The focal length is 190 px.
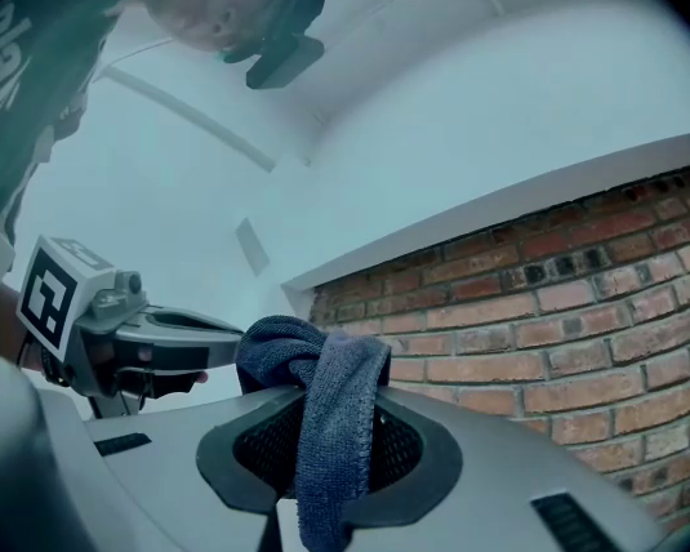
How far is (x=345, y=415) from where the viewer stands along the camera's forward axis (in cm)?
7.5

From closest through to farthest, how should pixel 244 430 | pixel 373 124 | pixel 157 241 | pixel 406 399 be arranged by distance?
pixel 244 430
pixel 406 399
pixel 157 241
pixel 373 124

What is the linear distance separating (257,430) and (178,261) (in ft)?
2.611

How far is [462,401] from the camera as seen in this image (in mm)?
300

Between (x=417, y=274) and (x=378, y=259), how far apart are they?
11.0 cm

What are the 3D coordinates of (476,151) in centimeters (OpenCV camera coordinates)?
(29.0, -27.4, 34.9)

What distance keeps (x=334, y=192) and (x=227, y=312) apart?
605mm

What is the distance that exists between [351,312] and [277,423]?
1.789 feet

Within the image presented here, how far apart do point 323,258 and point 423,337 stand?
1.151 feet

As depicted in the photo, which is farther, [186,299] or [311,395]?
[186,299]

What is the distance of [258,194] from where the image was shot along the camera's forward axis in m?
0.910

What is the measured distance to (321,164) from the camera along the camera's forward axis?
3.211 feet

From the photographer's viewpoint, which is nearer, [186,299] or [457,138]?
[457,138]

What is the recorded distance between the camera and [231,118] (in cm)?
91.2

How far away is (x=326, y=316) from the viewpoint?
685 millimetres

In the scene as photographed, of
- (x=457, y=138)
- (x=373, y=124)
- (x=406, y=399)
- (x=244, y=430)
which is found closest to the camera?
(x=244, y=430)

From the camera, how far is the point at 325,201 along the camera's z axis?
0.735 m

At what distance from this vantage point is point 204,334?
4.77 inches

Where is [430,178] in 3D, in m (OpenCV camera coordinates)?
(0.199, -0.227, 0.416)

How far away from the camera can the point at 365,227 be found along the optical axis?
501 mm

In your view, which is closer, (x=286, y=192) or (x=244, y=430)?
(x=244, y=430)

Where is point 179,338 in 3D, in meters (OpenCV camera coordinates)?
(-0.112, 0.041, 0.102)

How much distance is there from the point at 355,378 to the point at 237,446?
0.196ft
